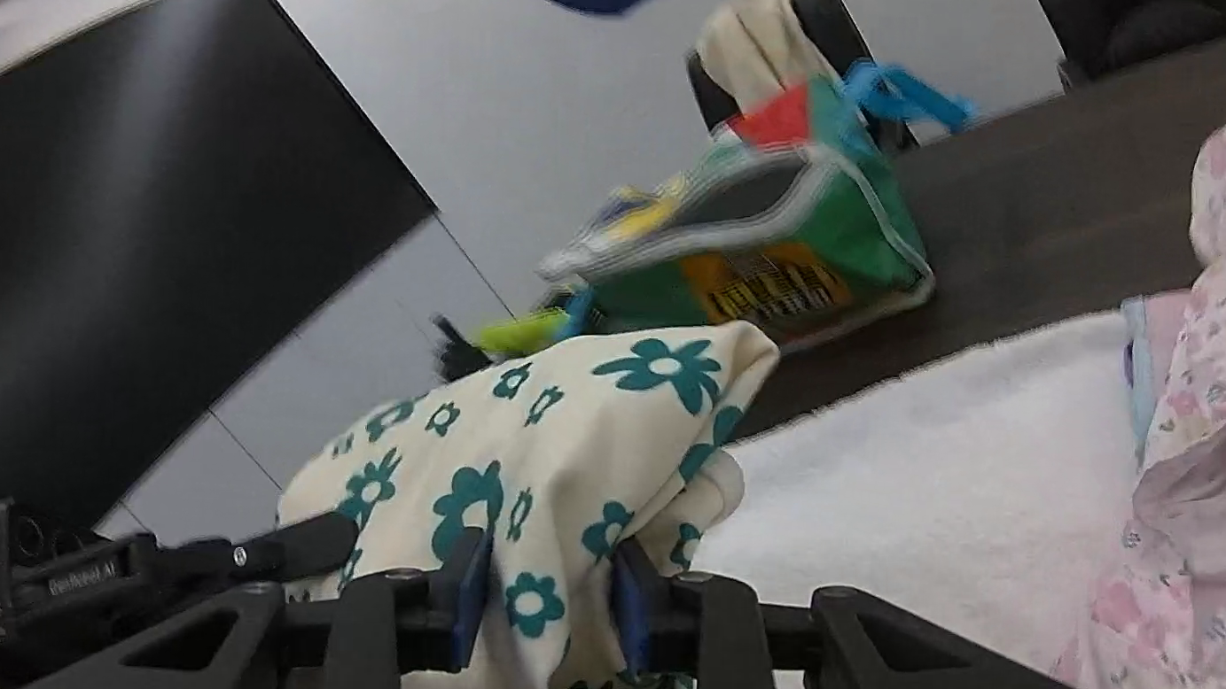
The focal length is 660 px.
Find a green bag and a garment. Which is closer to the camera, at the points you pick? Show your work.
Green bag: pixel (790, 233), depth: about 43.2 cm
Garment: pixel (607, 432), depth: about 12.6 cm
Compare the depths: 12.6 < 43.2
Closer: garment
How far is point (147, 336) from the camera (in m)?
1.749
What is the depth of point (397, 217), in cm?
245.3
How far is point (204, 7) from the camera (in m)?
2.027
